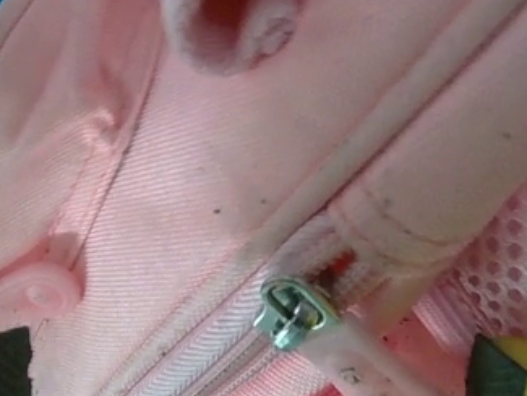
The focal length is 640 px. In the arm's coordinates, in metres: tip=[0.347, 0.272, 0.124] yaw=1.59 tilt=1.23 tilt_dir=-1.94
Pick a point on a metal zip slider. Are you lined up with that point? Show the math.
Metal zip slider: pixel (305, 325)
Where the gripper would land, going straight down: (264, 360)
Gap right in the picture ≈ 0.010 m
Gap up in the picture ≈ 0.009 m
Picture right, in the arm's axes = (cos(yaw), sin(yaw)) = (cos(1.59), sin(1.59)) = (-0.019, 1.000)
Picture up, in the arm's axes = (-sin(yaw), cos(yaw)) = (-1.000, -0.019)
Move = gap right · picture right + gap up · picture up = 0.010 · (-0.019, 1.000) + 0.009 · (-1.000, -0.019) = (-0.009, 0.010) m
Goal = tip + move = (0.347, 0.272) + (-0.009, 0.010) = (0.338, 0.282) m
Length of the move = √((-0.009)² + 0.010²) = 0.013 m
Lined up (within 0.02 m)? 0.013 < 0.02, so yes
